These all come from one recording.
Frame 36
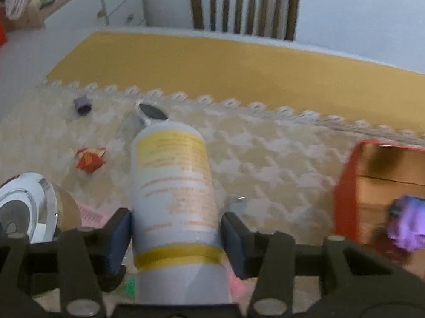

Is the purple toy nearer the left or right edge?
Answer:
right
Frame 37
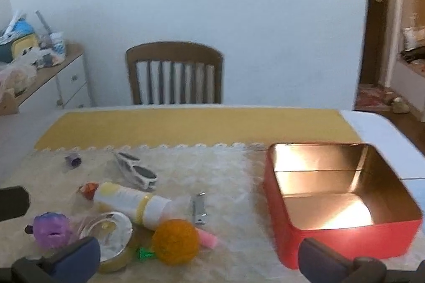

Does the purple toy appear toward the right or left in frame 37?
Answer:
left
